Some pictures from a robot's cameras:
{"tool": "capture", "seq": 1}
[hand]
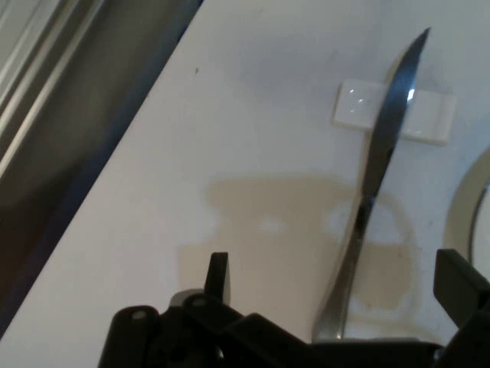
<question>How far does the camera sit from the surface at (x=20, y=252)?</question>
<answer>about 26.3 inches</answer>
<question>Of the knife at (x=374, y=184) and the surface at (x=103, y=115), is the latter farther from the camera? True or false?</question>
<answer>true</answer>
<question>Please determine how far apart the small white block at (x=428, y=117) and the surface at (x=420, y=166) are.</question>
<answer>about 1.4 inches</answer>
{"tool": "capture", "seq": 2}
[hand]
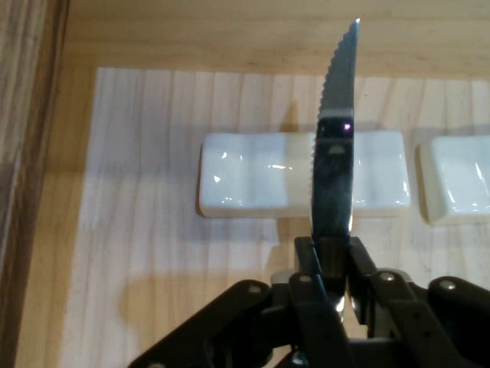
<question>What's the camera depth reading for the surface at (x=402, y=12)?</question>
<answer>about 8.0 inches</answer>
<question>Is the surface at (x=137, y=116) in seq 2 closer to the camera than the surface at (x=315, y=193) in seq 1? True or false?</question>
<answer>true</answer>
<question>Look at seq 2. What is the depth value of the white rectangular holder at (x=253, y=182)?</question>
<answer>about 9.2 inches</answer>
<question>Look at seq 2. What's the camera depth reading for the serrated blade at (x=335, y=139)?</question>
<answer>about 6.4 inches</answer>
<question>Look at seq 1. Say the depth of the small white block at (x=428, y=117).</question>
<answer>about 11.9 inches</answer>
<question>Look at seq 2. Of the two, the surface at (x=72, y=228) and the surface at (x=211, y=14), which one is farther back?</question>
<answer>the surface at (x=72, y=228)</answer>
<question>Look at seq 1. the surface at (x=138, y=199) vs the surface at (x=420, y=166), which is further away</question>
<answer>the surface at (x=138, y=199)</answer>
